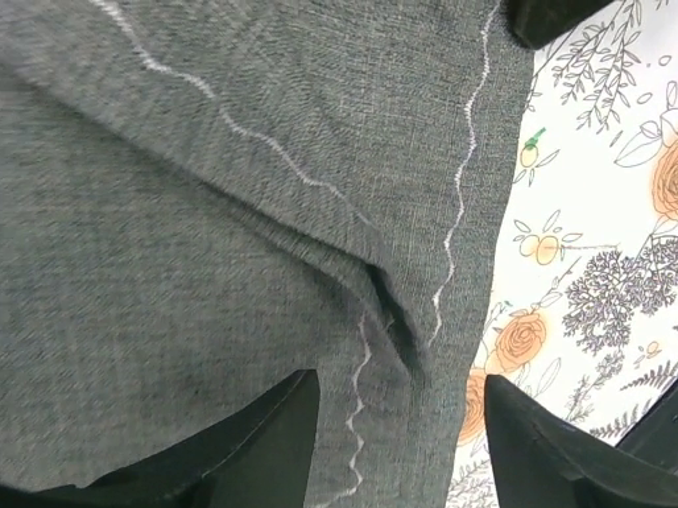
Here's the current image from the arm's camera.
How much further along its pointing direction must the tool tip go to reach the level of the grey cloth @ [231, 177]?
3 cm
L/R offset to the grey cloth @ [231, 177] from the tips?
4 cm left
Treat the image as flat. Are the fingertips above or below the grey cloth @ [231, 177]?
below
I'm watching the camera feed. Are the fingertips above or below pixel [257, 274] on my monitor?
below
